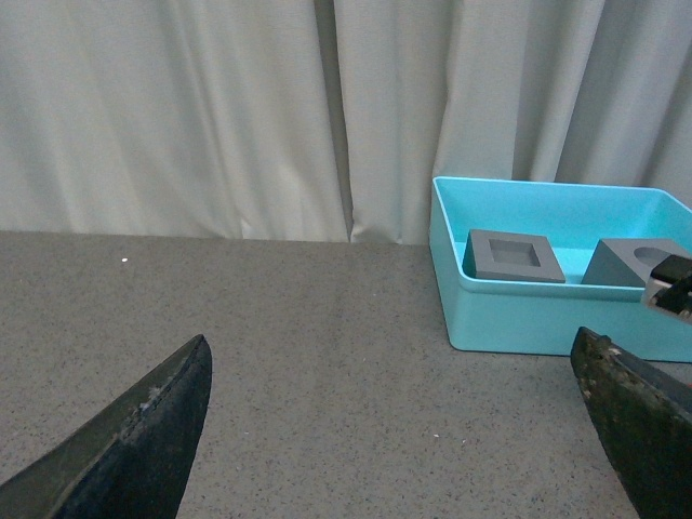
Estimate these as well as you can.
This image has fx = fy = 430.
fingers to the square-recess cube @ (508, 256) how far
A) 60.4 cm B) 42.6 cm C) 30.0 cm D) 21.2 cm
B)

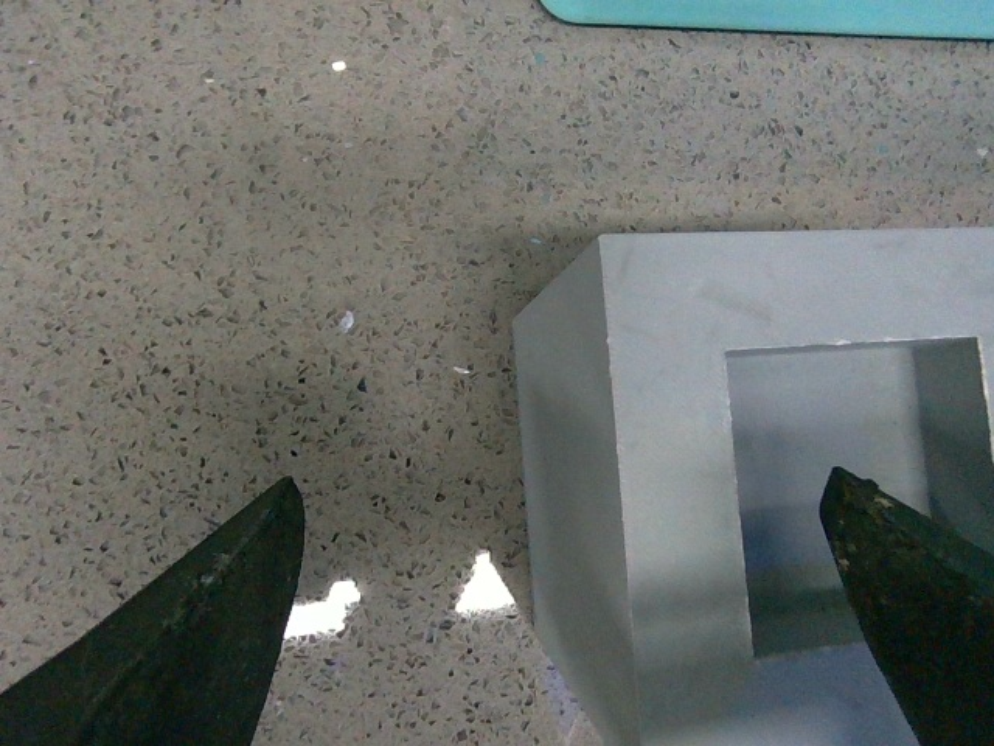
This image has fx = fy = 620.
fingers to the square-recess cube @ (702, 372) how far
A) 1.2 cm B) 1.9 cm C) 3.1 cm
C)

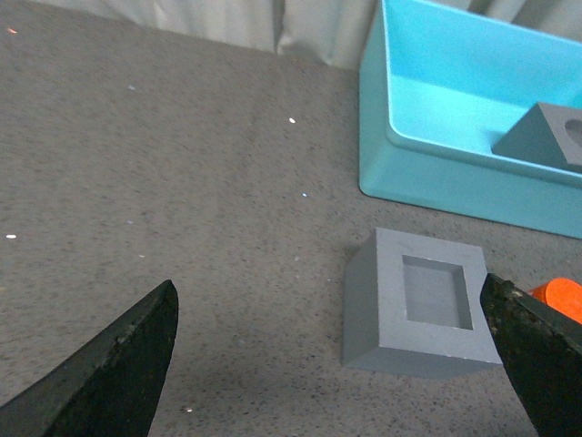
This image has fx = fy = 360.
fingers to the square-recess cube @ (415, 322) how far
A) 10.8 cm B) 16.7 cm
B)

